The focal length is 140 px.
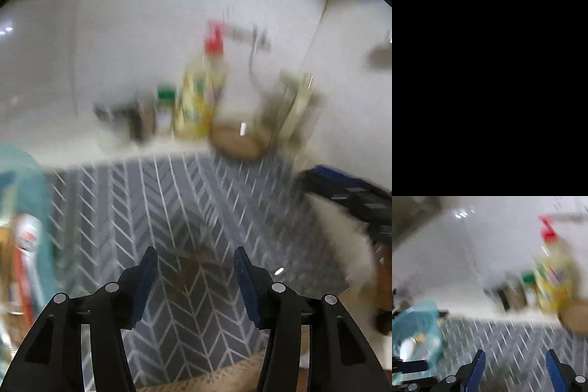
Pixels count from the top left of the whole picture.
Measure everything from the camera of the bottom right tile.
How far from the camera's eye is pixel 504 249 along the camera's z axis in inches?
16.44

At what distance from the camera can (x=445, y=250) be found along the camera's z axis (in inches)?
20.20

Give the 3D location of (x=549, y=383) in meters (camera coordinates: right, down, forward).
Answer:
(0.113, 0.173, 0.209)

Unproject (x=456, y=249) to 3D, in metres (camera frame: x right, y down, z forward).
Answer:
(-0.129, -0.167, 0.492)

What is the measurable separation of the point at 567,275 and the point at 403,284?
0.907 metres

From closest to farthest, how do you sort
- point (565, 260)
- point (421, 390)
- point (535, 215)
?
point (421, 390) < point (565, 260) < point (535, 215)

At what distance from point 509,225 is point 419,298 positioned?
0.676 m

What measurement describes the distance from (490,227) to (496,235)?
1.31 inches

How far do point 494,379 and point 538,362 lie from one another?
0.344 ft

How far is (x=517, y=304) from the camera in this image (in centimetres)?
41.0

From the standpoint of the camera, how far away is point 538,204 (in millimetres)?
302

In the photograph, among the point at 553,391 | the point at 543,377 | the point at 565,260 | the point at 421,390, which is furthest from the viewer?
the point at 565,260

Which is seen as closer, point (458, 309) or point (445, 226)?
point (445, 226)

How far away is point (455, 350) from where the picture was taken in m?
0.374

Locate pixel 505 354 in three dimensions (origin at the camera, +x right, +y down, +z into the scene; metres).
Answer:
(0.035, 0.146, 0.308)

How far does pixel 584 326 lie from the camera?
28.5 centimetres

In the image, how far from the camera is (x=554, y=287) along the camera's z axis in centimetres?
31.3

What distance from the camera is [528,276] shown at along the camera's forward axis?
38.2 cm

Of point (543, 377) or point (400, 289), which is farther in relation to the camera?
point (400, 289)

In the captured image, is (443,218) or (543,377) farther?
(443,218)

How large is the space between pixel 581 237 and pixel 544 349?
0.319 meters

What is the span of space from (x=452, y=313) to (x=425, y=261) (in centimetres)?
28.7

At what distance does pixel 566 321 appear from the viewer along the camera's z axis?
308 mm
